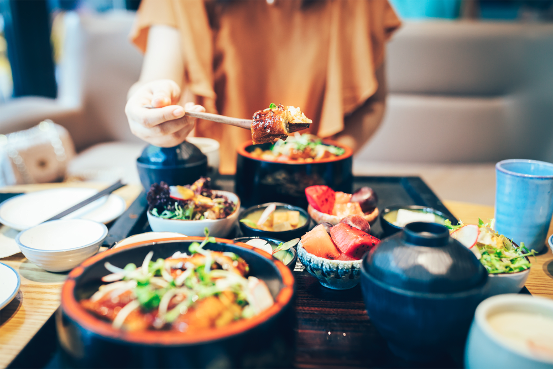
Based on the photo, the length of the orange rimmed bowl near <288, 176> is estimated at 17.3 cm.
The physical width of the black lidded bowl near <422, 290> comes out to 10.3 cm.
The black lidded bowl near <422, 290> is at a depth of 40.2 cm.
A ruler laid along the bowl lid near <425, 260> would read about 10.4 cm.
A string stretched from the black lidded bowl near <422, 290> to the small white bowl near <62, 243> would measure 43.4 cm.
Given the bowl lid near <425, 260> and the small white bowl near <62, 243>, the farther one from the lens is the small white bowl.
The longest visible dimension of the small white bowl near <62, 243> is 10.7 cm.
